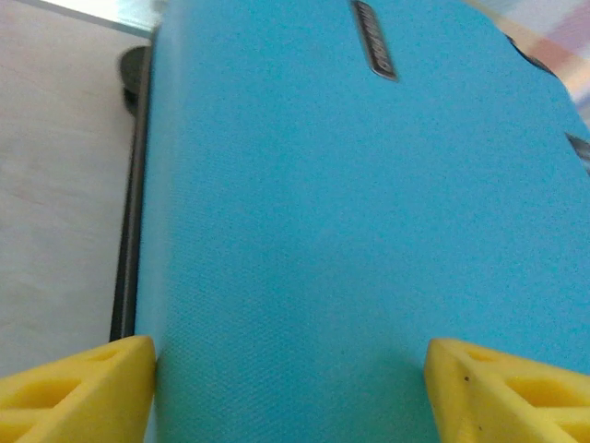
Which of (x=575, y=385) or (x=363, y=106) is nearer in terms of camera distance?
(x=575, y=385)

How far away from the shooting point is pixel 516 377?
0.070m

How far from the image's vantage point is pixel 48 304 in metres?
0.241

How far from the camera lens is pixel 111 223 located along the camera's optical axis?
28.4 centimetres

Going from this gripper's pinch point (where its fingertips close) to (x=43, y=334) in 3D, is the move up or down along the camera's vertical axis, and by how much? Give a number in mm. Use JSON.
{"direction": "down", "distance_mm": 37}

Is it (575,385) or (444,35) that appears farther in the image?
(444,35)

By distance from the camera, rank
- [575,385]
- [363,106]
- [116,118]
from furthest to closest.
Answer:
1. [116,118]
2. [363,106]
3. [575,385]

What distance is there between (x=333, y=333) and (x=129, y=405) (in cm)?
5.2

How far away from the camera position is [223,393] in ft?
0.276

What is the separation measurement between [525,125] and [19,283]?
0.330 metres

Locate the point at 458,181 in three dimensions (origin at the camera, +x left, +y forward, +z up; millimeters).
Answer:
(-72, 153, 18)

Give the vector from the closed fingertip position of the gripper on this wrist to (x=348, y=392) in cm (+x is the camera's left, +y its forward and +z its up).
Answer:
(-1.4, 0.0, -0.9)

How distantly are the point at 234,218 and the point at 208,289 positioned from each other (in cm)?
2.2

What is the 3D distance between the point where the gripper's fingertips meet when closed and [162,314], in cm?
3.6

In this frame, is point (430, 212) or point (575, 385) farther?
point (430, 212)

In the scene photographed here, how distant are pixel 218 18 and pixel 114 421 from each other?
14.3cm

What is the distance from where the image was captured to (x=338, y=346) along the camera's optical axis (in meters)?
0.098

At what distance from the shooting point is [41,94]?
0.306 m

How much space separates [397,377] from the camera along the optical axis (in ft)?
0.327

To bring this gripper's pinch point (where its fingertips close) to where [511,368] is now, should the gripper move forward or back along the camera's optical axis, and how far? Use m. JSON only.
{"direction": "back", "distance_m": 0.020}

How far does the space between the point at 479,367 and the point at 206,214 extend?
7.7cm

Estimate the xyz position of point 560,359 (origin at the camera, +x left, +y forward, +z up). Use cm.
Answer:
(-9.7, 12.8, -4.9)

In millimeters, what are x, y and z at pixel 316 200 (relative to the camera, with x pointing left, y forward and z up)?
(-9, 118, 7)

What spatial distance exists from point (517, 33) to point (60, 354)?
61.3 cm

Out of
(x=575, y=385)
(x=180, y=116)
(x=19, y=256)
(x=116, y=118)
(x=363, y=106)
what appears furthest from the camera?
(x=116, y=118)

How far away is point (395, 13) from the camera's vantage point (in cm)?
20.4

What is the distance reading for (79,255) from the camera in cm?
26.3
